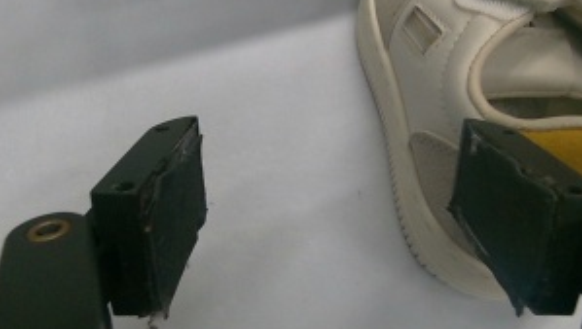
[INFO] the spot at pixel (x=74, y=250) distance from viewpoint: 68 millimetres.
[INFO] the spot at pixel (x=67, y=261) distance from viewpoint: 66 millimetres.
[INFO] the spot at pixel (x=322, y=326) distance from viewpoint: 128 millimetres.
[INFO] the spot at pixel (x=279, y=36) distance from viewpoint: 182 millimetres.
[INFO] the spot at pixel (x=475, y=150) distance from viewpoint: 87 millimetres.
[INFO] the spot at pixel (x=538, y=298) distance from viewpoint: 75 millimetres.
